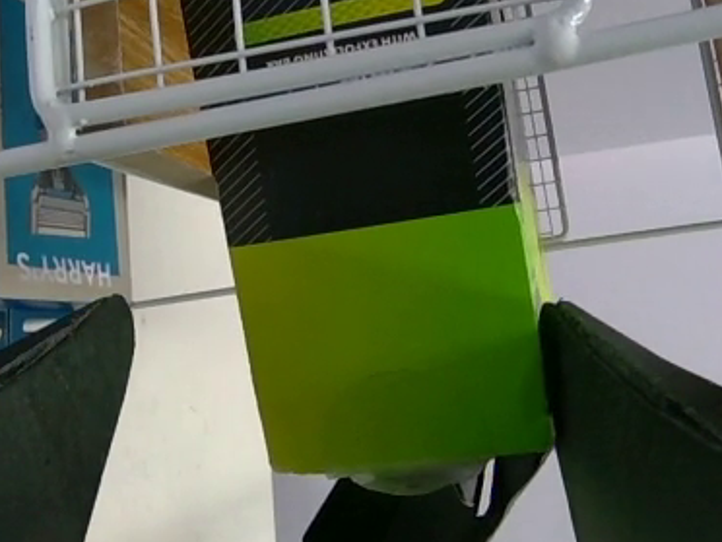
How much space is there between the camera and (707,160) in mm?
826

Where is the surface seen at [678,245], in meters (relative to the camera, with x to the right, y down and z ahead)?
(0.343, -0.028, 0.820)

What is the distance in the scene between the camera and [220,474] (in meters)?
0.702

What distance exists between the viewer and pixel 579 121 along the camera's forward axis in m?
0.755

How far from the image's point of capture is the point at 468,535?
148mm

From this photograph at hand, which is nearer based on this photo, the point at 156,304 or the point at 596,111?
the point at 156,304

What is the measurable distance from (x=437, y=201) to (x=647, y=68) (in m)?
0.584

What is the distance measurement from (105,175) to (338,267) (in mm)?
316

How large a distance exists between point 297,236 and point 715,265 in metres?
0.777

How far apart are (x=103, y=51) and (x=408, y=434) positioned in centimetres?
8.1

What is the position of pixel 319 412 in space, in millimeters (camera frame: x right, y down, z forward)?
(-8, 26, 141)

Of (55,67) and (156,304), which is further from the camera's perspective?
(156,304)

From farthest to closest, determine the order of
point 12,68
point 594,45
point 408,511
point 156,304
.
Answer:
point 156,304 → point 12,68 → point 408,511 → point 594,45

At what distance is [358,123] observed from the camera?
0.131 m

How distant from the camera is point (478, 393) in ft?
0.439

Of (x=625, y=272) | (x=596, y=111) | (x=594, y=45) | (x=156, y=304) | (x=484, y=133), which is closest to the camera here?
(x=594, y=45)

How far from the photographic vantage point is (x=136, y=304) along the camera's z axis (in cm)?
57.7

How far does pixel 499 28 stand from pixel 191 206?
25.24 inches

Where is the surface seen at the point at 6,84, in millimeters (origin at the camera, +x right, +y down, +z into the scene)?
(-163, -86, 345)

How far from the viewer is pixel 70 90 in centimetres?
11.2

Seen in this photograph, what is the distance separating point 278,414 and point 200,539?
55.7cm

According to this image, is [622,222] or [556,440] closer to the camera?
[556,440]

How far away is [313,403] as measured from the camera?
0.141 m
